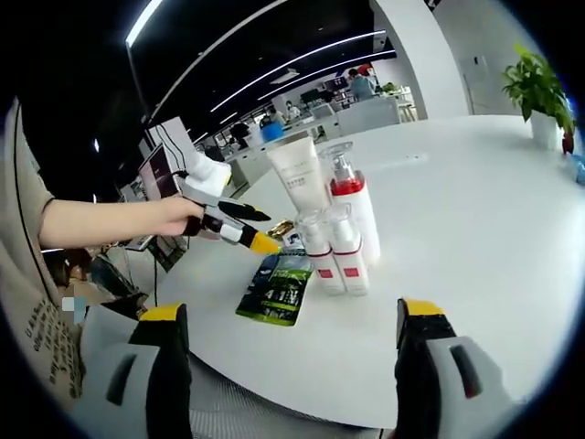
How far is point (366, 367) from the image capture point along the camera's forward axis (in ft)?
0.450

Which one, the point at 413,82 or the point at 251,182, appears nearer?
the point at 413,82

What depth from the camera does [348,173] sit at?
7.62 inches

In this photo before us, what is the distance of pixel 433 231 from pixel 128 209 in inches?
18.35

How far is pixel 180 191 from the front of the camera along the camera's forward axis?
23.25 inches

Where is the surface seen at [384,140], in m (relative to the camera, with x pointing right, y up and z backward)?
(0.390, 0.328, -0.693)

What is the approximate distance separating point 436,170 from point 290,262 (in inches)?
15.81

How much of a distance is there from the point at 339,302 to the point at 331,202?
12.5 centimetres

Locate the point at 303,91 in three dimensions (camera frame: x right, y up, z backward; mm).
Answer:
(349, 3558, -4514)

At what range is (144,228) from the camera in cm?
23.3

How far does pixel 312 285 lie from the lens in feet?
0.865

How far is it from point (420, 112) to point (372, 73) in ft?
9.726

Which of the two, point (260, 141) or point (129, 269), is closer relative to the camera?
point (129, 269)

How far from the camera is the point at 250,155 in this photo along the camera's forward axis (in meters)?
2.854

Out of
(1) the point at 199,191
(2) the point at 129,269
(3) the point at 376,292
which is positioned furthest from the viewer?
(2) the point at 129,269

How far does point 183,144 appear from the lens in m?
3.464

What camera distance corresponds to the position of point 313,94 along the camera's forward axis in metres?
4.304
